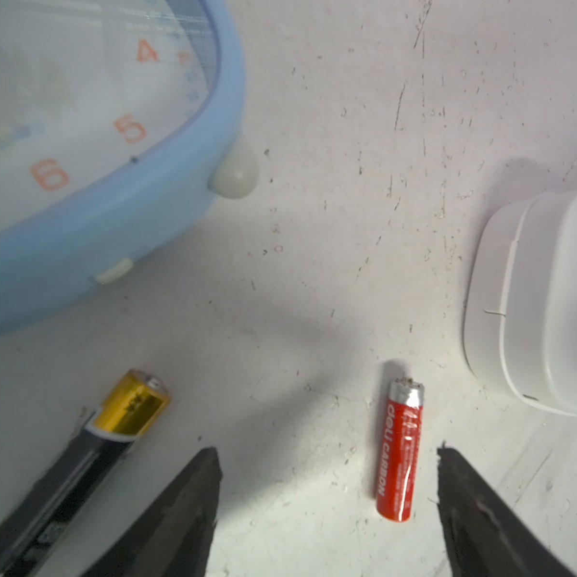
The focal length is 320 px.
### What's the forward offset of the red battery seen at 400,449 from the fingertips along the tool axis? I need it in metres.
0.024 m.

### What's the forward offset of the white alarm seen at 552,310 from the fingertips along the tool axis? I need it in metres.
0.042 m.

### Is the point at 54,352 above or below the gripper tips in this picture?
Above.

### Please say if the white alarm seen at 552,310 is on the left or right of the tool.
Right.

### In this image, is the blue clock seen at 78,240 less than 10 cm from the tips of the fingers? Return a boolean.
True

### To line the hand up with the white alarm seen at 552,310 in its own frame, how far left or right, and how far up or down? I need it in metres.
Right by 0.082 m / up by 0.025 m.

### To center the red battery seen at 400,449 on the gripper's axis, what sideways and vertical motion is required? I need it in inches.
Right by 1.1 in / down by 0.9 in.

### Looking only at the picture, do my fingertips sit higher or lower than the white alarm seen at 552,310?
Lower.

